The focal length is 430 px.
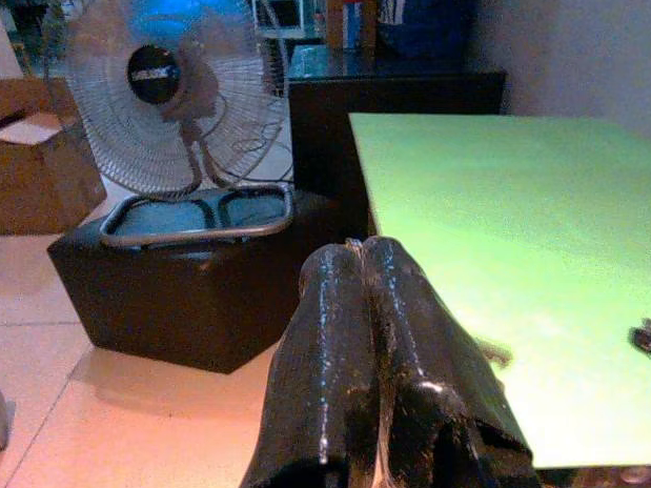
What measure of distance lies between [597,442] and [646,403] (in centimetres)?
5.0

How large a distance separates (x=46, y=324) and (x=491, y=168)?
3.459 feet

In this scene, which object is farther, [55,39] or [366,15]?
[366,15]

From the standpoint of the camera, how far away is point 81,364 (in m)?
0.943

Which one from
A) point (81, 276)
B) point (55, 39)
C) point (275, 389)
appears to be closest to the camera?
point (275, 389)

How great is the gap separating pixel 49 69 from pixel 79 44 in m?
0.074

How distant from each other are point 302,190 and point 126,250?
0.395 m

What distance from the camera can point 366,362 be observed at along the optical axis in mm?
62

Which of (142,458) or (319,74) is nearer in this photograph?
(142,458)

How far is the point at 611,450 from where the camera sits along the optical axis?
0.784ft

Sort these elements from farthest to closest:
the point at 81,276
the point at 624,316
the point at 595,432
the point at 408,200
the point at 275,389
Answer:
1. the point at 81,276
2. the point at 408,200
3. the point at 624,316
4. the point at 595,432
5. the point at 275,389

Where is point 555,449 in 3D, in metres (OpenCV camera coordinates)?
(0.129, 0.115, 0.239)

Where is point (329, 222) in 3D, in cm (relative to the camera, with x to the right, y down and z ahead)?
(1.1, -4.9, 97.1)

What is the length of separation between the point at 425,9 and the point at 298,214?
0.644 meters

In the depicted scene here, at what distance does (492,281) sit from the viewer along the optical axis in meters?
0.359

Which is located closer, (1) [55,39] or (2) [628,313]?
(2) [628,313]

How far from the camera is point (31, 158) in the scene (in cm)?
123.2

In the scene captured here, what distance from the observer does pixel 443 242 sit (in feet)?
1.326

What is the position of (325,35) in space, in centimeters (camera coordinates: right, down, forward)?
(0.1, -61.2, 124.0)

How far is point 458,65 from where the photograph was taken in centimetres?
104.2

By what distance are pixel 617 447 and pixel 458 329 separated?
0.247 meters

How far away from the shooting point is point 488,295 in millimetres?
344

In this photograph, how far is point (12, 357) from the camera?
961 mm
